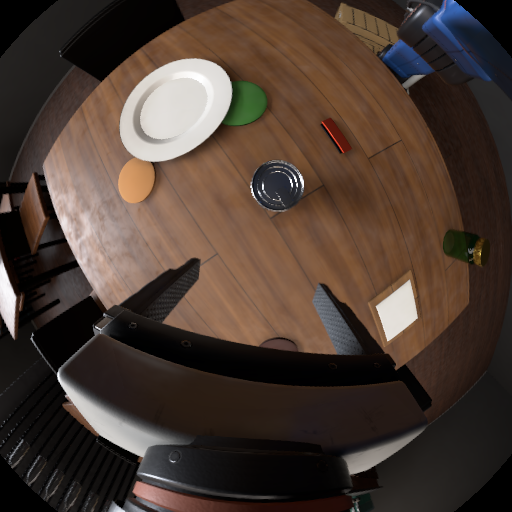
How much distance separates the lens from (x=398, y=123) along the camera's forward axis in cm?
28.5

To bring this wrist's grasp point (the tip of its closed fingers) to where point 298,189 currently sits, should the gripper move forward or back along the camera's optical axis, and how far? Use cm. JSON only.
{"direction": "forward", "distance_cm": 3.0}

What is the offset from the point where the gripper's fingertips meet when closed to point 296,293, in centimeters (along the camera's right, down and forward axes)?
(8.0, 4.8, 17.7)

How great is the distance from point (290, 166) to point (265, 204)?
0.197ft

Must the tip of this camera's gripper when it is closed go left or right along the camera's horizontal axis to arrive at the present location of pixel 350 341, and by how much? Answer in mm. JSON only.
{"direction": "right", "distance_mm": 61}

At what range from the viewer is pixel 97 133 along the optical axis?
1.001 ft

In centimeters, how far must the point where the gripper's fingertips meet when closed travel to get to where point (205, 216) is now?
20.3

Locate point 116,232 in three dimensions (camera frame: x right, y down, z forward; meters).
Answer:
(-0.319, -0.054, 0.364)

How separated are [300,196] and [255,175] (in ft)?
0.207

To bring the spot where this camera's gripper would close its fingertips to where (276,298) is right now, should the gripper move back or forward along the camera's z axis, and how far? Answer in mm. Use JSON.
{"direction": "forward", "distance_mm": 181}

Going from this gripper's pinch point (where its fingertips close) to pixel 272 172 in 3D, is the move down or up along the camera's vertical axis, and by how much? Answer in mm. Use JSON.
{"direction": "up", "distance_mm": 133}

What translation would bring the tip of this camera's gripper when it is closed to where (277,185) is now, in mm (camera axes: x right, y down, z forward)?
(25, -117, 30)

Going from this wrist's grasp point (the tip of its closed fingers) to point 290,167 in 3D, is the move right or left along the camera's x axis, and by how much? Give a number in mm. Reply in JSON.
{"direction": "right", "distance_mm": 42}

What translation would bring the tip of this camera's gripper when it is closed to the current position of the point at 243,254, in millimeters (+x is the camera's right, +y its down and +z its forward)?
(-26, -30, 161)

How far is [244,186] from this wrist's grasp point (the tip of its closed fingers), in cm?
20.3

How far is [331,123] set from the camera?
0.291 meters

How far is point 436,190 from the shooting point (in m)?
0.315

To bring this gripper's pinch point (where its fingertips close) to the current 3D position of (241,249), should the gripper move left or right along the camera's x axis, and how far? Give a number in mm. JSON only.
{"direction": "left", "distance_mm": 30}

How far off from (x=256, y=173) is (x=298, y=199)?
0.207 ft

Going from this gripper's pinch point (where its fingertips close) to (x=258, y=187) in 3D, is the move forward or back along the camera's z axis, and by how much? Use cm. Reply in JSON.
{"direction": "forward", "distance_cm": 3.1}
